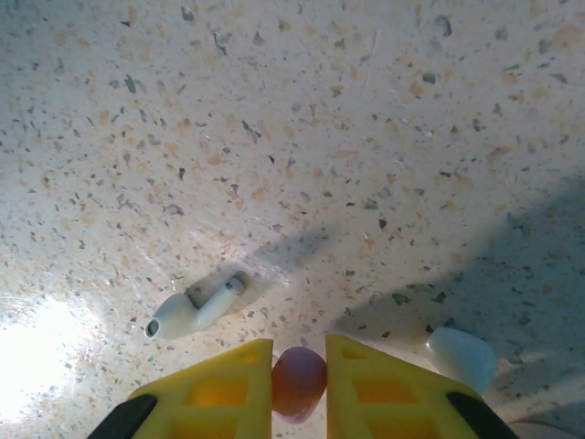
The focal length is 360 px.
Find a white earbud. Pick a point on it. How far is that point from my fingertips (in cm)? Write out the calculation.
Where the fingertips would meet: pixel (299, 356), depth ≈ 9.3 cm
White earbud: pixel (190, 311), depth ≈ 11.2 cm
Forward = object depth − fingertip depth = 11.2 − 9.3 = 1.9 cm
Right of the fingertips ≈ -3.4 cm
Down from the fingertips ≈ -0.7 cm
Straight-line distance = √(forward² + right² + down²) = √(1.9² + (-3.4)² + (-0.7)²) = 4.0 cm
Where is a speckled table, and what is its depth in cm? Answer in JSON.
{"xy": [366, 137], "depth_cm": 8.7}
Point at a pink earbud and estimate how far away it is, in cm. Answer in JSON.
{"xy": [298, 386], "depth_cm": 8.9}
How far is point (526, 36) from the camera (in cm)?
7.2
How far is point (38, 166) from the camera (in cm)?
12.4
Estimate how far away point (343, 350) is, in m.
0.08
